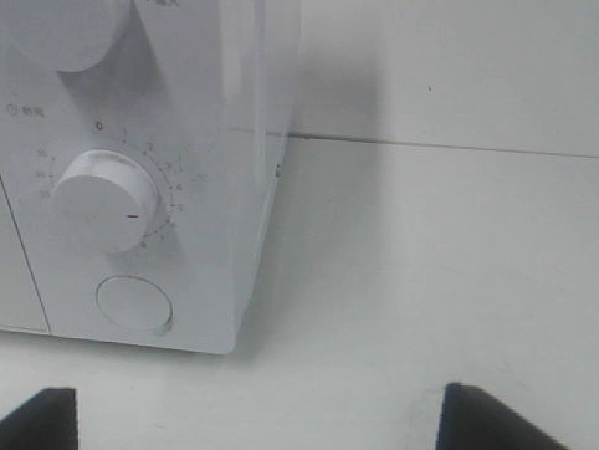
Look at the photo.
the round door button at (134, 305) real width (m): 0.04
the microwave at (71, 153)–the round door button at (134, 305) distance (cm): 8
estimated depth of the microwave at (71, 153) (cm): 24
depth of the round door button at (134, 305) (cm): 29
